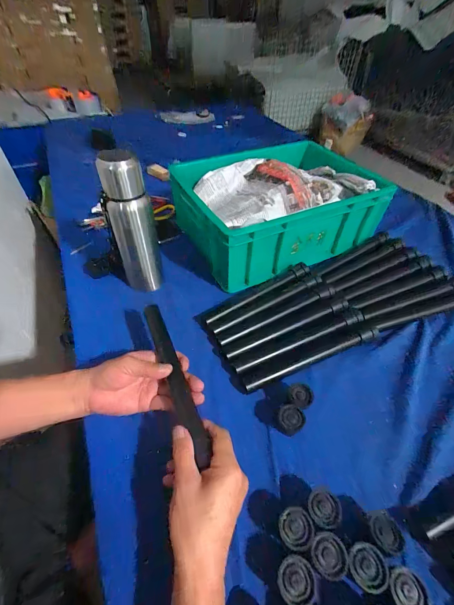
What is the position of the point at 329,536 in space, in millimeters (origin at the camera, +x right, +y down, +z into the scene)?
(104, 238, 280)

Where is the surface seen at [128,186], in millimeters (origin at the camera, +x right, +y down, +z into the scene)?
(-144, -169, 404)

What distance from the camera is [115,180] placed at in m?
0.393

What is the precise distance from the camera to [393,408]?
0.403 metres

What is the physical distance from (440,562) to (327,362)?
238 mm

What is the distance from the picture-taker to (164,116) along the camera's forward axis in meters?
1.119

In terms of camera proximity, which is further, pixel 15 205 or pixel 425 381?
pixel 15 205

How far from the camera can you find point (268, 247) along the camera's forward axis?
51.0 centimetres

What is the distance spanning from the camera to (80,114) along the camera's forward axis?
1.207m

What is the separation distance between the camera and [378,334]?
46.7 cm

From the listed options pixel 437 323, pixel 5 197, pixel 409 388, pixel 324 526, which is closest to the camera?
pixel 324 526

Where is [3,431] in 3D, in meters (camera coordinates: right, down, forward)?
(-0.267, 0.153, 0.330)

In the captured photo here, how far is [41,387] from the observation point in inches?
13.53

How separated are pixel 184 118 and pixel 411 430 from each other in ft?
4.235

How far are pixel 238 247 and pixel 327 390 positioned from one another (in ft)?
0.877

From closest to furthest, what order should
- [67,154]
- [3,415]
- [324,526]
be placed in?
[324,526], [3,415], [67,154]

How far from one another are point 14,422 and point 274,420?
1.059ft

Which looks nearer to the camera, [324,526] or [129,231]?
[324,526]

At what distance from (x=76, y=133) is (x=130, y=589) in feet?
4.738

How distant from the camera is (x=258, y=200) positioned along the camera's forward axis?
0.534 meters

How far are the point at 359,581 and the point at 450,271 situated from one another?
0.557m

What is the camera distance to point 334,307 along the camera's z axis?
504mm
